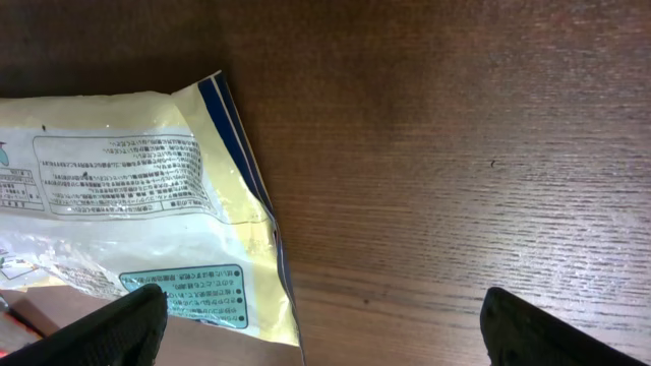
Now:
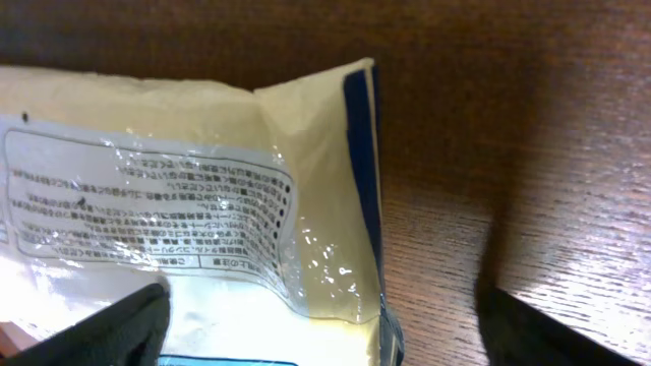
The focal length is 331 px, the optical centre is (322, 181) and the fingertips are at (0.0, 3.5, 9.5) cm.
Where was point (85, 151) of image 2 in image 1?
[82, 142]
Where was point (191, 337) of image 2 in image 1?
[168, 256]
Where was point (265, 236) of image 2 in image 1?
[196, 178]
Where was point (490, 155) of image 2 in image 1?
[324, 112]
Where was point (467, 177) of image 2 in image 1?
[316, 127]
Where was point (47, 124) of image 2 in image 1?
[57, 130]
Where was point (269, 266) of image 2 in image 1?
[204, 198]
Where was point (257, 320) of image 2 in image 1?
[206, 239]
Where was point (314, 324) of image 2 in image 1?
[235, 228]
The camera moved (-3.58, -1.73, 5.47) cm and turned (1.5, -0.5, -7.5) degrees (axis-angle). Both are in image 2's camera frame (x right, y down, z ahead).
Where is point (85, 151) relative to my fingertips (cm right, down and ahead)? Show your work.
Match in image 1: (82, 142)
Lens distortion: small, but there's too little parallax to triangulate reliably
Depth by eye ≈ 7.9 cm
Right of the camera = (x - centre x) * depth / focal length = (85 - 322) * 7.9 / 331 = -5.7 cm
Down from the camera = (y - centre y) * depth / focal length = (151 - 181) * 7.9 / 331 = -0.7 cm
Offset = (right, down, depth) - fingertips = (-5.7, -0.7, 7.9) - (0.0, 3.5, 9.5) = (-5.7, -4.2, -1.6) cm
Is that point where the fingertips would close? no
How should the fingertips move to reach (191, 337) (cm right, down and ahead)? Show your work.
Match in image 1: (168, 256)
Lens distortion: small
With the camera's turn undone = (168, 256) rotated by (-1.5, 0.5, 7.5) degrees = (162, 244)
Disparity in y = 244 - 337 = -93 px
Pixels from centre = 244 - 181 = 63 px
Depth = (focal length * move down - pixels from centre * move ahead) / disparity = (331 * (-1.73) - 63 * 5.47) / (-93) = (-572.63 - 344.61) / (-93) = -917.24 / (-93) = 9.9 cm
Right of the camera = (x - centre x) * depth / focal length = (191 - 322) * 9.9 / 331 = -3.9 cm
Down from the camera = (y - centre y) * depth / focal length = (337 - 181) * 9.9 / 331 = 4.7 cm
Offset = (right, down, depth) - fingertips = (-3.9, 4.7, 9.9) - (0.0, 3.5, 9.5) = (-3.9, 1.2, 0.4) cm
Is that point where the fingertips would close? maybe
